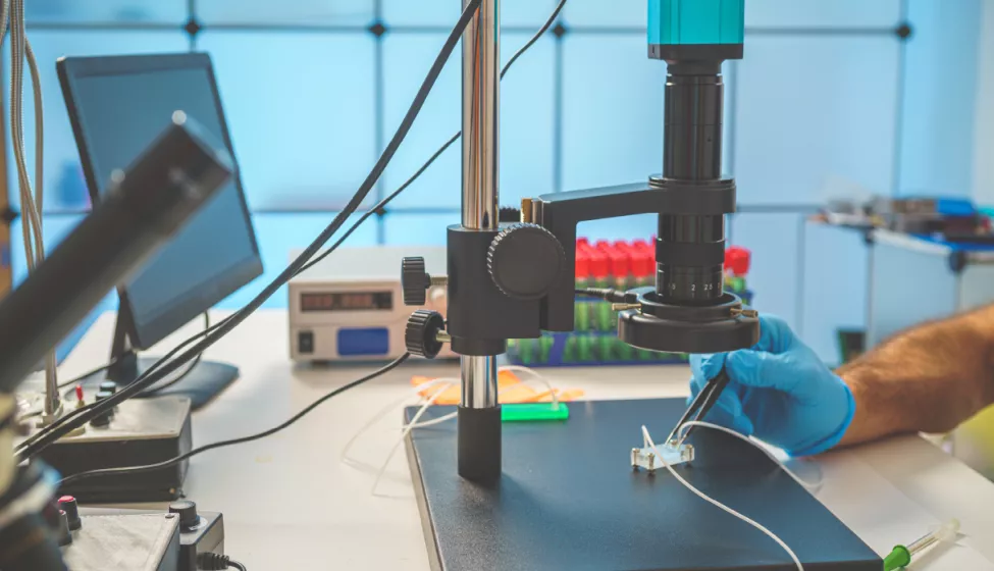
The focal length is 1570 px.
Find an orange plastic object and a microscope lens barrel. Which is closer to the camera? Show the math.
Orange plastic object: at (505, 392), depth ~ 148.8 cm
Microscope lens barrel: at (692, 164), depth ~ 110.3 cm
Depths: 110.3 < 148.8
Answer: microscope lens barrel
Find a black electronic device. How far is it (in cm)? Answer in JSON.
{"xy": [204, 240], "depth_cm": 152.9}
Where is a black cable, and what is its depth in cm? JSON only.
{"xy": [233, 442], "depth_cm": 128.0}
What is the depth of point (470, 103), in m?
1.16
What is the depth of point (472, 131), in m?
1.16
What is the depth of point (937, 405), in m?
1.44
